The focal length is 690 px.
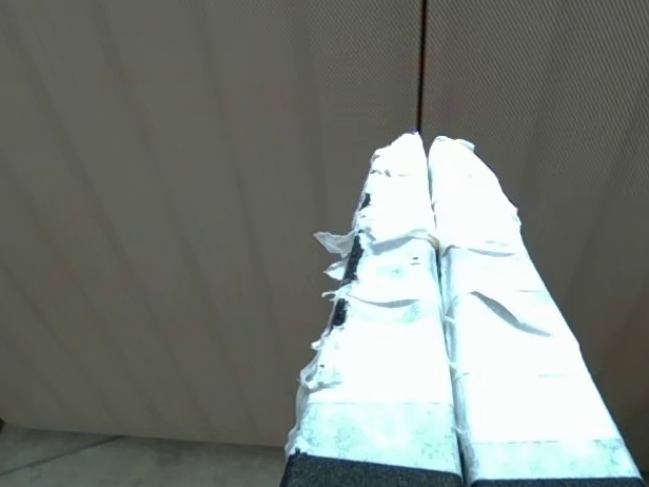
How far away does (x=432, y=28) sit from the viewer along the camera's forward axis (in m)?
0.286

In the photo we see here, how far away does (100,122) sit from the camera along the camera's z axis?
1.192 feet

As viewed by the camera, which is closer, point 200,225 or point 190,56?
point 190,56

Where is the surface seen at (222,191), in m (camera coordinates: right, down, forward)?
(-0.057, -0.030, 0.395)

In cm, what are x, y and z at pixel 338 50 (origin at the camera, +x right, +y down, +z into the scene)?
(0.7, -8.6, 30.2)

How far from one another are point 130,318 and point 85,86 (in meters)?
0.236

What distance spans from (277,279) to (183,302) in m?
0.082

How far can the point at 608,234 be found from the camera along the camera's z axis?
38.5 cm

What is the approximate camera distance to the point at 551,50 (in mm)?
288

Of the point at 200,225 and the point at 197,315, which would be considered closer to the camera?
the point at 200,225

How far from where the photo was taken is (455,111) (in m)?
0.323

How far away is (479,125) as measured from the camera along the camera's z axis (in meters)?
0.329

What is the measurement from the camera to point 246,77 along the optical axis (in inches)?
12.71

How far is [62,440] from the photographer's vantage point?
2.659 feet

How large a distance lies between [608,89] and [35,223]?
1.149 ft

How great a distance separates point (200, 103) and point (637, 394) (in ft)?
1.385

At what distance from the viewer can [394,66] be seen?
306 millimetres

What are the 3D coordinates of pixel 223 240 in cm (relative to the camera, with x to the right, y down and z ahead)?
(-6.2, -0.2, 43.5)

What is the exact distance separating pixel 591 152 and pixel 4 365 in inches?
21.46

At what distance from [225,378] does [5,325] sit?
0.598 ft

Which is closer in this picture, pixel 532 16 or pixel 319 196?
pixel 532 16

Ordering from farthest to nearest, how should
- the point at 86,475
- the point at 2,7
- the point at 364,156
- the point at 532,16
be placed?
the point at 86,475, the point at 364,156, the point at 2,7, the point at 532,16

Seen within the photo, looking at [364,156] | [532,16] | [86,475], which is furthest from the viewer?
[86,475]
